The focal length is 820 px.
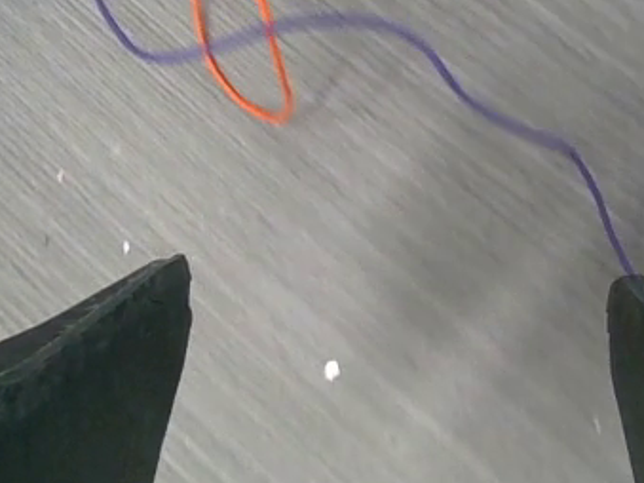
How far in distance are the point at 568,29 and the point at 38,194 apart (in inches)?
7.29

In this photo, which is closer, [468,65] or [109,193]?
[468,65]

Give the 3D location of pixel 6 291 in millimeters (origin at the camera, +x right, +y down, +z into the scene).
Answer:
(-108, 17, 299)

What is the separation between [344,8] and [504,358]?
0.118 m

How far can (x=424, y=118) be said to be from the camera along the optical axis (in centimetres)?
24.8

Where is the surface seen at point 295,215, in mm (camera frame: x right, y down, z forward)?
(-8, -8, 263)

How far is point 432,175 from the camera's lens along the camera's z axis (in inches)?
9.75

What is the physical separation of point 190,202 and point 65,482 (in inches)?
6.93

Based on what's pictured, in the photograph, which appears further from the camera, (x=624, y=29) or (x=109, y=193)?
(x=109, y=193)

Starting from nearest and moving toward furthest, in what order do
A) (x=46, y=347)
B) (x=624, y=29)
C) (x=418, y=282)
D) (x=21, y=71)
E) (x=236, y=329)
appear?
1. (x=46, y=347)
2. (x=624, y=29)
3. (x=418, y=282)
4. (x=236, y=329)
5. (x=21, y=71)

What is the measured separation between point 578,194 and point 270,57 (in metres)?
0.106

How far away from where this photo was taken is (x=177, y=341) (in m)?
0.150

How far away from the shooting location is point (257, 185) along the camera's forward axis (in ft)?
0.874

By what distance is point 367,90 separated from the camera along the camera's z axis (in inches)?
9.96

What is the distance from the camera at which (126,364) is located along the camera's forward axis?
12.3cm

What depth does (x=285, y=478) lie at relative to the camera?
10.56 inches

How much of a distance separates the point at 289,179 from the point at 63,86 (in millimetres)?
88

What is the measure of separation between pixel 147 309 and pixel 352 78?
0.141 meters

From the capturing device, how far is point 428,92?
0.810 feet

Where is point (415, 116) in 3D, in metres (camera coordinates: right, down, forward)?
(0.029, -0.038, 0.248)

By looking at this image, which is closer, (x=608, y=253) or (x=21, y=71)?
(x=608, y=253)

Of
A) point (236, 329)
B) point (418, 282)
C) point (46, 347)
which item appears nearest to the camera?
point (46, 347)

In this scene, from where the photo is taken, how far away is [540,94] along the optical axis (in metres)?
0.236
